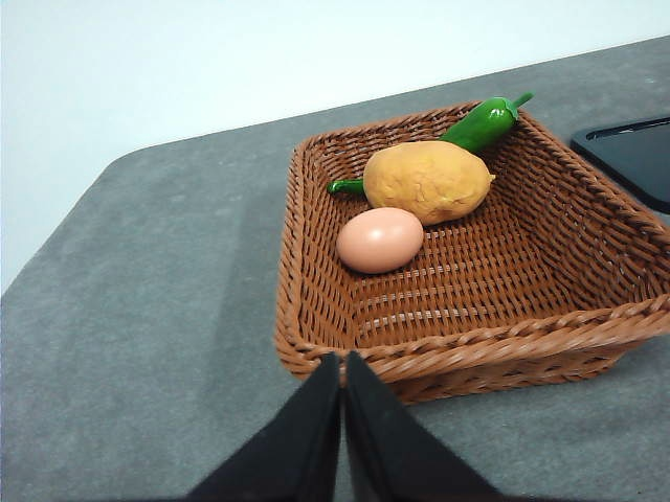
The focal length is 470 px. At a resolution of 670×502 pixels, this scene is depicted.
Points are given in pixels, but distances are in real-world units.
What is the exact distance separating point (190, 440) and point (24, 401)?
0.424 ft

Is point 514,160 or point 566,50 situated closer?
point 514,160

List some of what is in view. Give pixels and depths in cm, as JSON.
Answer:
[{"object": "wicker basket", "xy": [585, 335], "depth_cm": 18.9}, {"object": "pinkish egg", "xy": [380, 238], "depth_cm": 30.8}, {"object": "orange-yellow round fruit", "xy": [426, 182], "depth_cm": 33.1}, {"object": "green pepper", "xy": [478, 122], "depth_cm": 37.9}]

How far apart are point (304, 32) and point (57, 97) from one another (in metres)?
0.35

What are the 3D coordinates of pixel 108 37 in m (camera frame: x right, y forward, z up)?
(-0.305, 0.621, 0.279)

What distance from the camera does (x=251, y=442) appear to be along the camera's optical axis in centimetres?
8.1

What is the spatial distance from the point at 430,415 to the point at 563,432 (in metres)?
0.06

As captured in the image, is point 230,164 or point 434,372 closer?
point 434,372

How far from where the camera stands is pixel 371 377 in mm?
105

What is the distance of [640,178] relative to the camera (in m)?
0.38

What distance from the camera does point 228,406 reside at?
0.27 m

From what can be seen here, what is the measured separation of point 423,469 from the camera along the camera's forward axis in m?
0.07

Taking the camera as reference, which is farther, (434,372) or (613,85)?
(613,85)

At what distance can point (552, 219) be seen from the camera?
12.21 inches

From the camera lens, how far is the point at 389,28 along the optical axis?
2.180 ft

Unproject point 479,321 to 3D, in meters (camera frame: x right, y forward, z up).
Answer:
(0.080, 0.277, -0.041)

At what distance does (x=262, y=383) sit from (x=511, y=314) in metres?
0.15

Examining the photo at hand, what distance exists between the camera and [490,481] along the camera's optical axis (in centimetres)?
20.9
